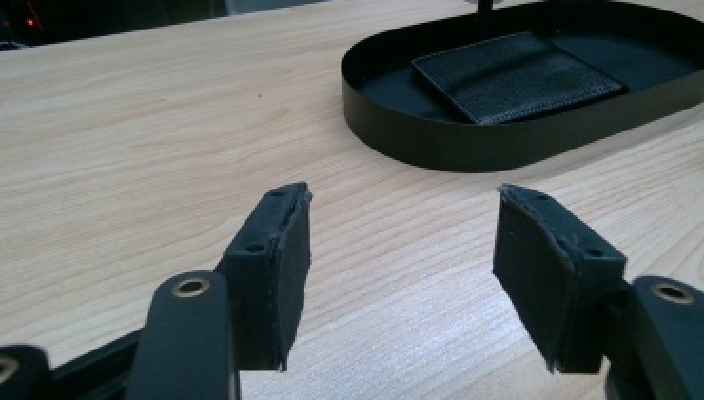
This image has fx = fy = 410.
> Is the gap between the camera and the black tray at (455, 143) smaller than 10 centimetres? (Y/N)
N
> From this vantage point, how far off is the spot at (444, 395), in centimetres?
I'd say 14 centimetres.
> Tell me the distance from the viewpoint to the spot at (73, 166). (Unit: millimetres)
It's roughly 245 millimetres from the lens.
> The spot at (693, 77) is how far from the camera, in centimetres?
25 centimetres, roughly.
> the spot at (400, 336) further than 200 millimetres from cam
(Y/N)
N
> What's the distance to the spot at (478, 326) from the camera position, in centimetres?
Approximately 16 centimetres.
